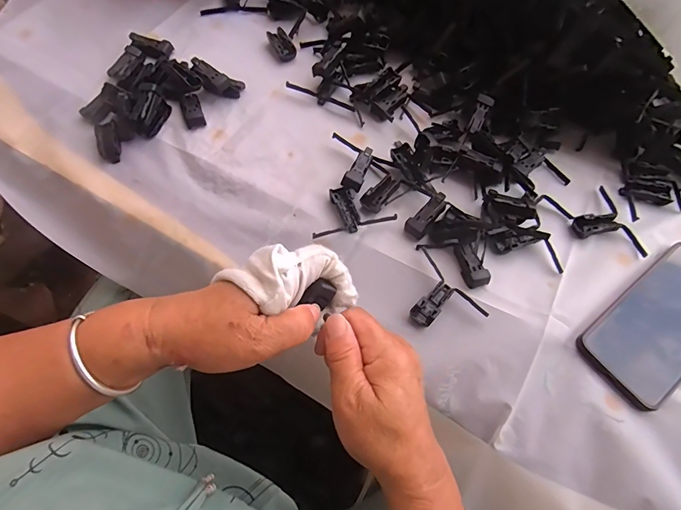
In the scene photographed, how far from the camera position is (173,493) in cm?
25.5

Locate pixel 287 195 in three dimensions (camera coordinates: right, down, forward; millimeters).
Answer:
(-54, -61, 417)

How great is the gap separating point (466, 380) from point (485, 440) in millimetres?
49

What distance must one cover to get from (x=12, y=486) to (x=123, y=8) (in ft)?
1.76

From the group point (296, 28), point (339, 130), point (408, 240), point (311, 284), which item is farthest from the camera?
point (296, 28)

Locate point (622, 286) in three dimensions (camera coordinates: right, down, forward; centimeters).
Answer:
(26.4, 2.9, 38.2)

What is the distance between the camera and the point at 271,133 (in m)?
0.45

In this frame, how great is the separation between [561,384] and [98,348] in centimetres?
35.0

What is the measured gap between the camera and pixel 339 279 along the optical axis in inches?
11.15

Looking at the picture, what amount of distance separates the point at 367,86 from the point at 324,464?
434 mm

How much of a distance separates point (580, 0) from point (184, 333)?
45.1 cm

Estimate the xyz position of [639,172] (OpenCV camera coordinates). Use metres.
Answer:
(0.319, -0.088, 0.437)

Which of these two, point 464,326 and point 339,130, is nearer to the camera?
point 464,326

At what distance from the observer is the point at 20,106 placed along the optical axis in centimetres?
44.6

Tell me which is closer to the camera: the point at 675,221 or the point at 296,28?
the point at 675,221

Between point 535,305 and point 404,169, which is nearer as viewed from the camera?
point 535,305

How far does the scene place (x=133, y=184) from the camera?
16.26 inches

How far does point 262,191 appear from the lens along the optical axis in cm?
41.9

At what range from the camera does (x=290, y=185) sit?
42.2 cm

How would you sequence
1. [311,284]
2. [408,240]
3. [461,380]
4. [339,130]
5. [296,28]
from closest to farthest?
[311,284]
[461,380]
[408,240]
[339,130]
[296,28]

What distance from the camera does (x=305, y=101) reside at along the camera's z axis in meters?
0.47

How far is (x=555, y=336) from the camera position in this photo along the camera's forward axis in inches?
13.97

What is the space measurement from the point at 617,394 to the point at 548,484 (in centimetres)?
9.7
